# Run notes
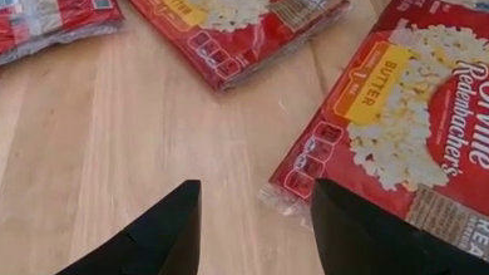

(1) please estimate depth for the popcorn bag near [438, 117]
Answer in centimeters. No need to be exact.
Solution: About 20cm.
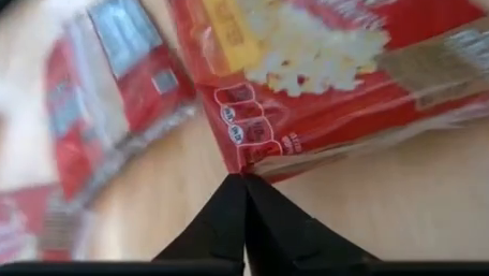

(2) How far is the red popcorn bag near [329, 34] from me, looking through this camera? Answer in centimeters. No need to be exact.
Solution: About 14cm.
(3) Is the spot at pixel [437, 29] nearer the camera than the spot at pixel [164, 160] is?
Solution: Yes.
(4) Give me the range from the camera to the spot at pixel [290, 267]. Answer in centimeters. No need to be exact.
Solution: About 6cm.
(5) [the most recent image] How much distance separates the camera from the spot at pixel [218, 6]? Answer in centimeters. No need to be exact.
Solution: About 16cm.
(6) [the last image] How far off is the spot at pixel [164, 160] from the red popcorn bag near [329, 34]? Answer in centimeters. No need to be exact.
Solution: About 11cm.
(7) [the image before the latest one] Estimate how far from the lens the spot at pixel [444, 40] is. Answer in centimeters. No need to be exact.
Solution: About 23cm.
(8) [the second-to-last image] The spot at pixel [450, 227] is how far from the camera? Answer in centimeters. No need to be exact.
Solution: About 17cm.
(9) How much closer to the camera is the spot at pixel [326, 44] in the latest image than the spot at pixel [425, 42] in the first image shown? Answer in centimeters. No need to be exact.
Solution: 10cm.
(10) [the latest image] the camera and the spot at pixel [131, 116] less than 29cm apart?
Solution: Yes.
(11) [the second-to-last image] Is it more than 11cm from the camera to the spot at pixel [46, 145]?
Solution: Yes.
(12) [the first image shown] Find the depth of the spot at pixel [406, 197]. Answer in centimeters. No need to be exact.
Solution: About 18cm.
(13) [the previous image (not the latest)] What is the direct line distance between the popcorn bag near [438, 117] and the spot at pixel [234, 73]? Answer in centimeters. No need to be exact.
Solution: About 11cm.
